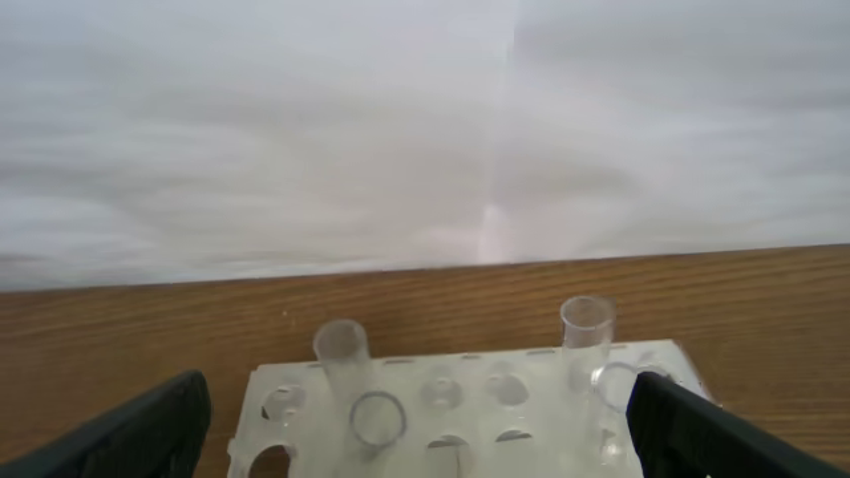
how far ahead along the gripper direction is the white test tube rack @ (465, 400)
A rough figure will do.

About 5 cm.

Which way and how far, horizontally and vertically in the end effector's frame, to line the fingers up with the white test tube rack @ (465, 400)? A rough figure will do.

2 cm to the right; 5 cm down.

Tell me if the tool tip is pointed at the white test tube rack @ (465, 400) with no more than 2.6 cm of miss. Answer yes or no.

No.

